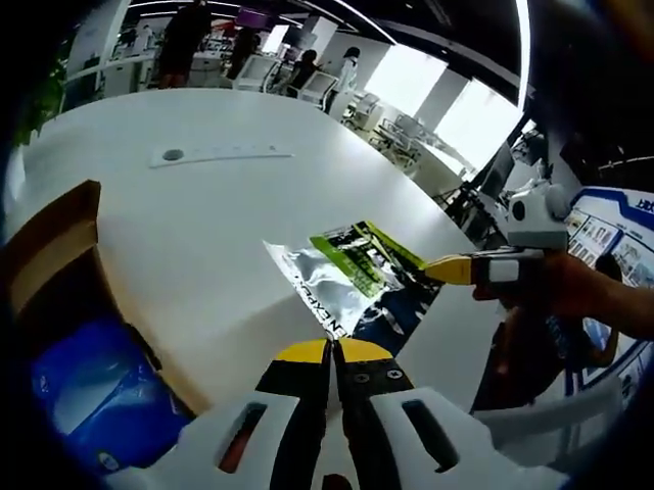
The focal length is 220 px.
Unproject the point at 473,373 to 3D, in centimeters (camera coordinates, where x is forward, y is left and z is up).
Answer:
(25.1, -22.6, -21.2)

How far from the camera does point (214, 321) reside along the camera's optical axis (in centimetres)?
16.5

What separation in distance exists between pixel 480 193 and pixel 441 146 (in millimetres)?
4053

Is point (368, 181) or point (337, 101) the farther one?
point (337, 101)

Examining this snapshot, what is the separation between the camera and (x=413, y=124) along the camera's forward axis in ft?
11.89

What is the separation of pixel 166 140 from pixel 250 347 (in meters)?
0.41

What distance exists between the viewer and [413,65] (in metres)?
3.60

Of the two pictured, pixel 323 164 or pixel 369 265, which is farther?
pixel 323 164

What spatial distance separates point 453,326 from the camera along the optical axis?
30.4 centimetres

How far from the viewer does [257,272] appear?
0.22m

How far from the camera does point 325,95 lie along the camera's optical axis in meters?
2.62

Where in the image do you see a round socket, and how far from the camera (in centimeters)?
(173, 155), 27.2 centimeters

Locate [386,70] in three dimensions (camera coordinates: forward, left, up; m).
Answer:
(4.001, -1.292, 4.315)

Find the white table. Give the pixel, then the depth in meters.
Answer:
(205, 205), 0.244 meters

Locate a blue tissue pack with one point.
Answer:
(88, 394)

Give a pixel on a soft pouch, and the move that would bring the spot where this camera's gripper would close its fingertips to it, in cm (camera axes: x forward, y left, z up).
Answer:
[353, 279], offset (4.3, -1.7, 2.2)

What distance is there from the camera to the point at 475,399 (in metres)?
0.21

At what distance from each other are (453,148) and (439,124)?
0.64 m

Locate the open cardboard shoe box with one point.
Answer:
(46, 256)

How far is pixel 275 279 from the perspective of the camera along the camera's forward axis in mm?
227

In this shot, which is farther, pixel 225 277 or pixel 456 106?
pixel 456 106

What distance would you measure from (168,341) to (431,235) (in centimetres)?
52.6
